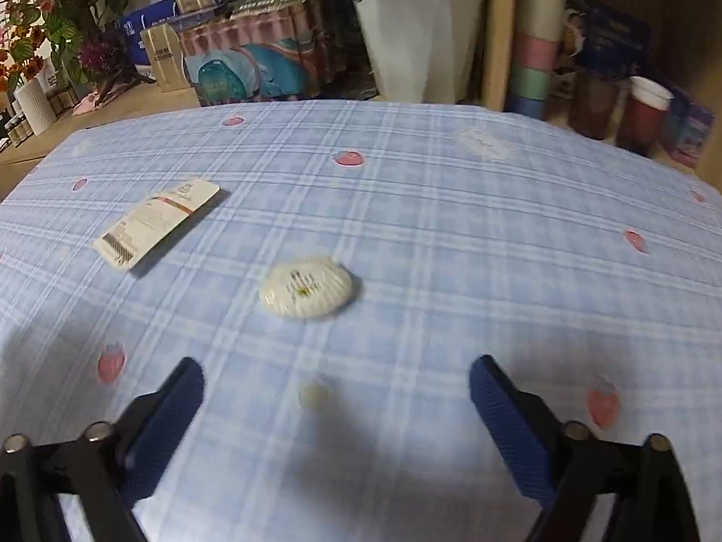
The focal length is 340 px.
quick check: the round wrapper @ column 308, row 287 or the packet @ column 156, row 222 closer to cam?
round wrapper

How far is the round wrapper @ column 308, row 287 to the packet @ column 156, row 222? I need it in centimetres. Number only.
14.8

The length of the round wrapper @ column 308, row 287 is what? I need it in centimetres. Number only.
5.7

